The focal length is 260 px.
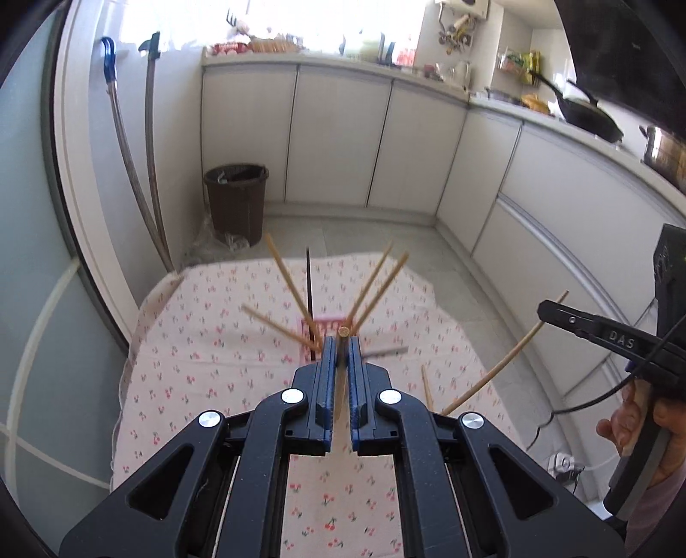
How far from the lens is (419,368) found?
0.416m

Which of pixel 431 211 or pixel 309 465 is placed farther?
pixel 431 211

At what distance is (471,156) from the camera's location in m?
1.021

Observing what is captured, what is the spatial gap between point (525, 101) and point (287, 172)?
4.289 ft

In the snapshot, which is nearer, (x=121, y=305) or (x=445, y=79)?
(x=121, y=305)

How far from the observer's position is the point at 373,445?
6.4 centimetres

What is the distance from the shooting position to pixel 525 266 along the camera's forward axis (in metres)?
0.779

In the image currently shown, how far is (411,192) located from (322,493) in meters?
1.301

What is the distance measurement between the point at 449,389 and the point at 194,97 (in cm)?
122.2

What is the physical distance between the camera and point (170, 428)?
0.263m

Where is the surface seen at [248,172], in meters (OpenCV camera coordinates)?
(-0.401, -0.456, 1.006)

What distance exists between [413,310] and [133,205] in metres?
0.718

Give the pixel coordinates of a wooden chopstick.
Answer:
(340, 395)

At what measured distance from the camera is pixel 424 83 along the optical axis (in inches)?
34.71

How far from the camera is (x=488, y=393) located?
1.265 feet

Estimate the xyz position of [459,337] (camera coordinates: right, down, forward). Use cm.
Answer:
(23.3, 11.3, 48.7)

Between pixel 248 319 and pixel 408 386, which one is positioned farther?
pixel 248 319

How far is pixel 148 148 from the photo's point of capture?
406 mm
